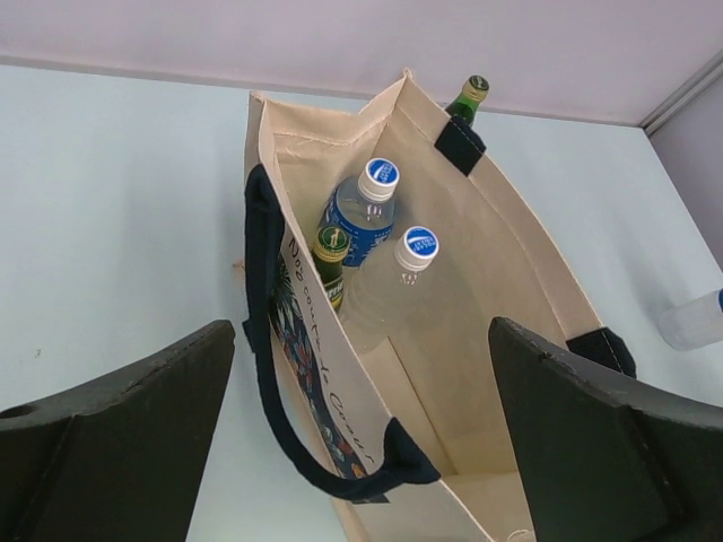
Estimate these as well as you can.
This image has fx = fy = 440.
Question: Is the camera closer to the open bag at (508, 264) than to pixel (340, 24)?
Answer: Yes.

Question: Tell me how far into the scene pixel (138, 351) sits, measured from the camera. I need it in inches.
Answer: 17.4 in.

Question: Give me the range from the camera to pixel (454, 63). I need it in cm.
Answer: 69.8 cm.

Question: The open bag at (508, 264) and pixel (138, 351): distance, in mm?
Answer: 365 mm.

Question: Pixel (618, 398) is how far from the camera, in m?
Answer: 0.080 m.

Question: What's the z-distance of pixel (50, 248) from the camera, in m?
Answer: 0.462 m.

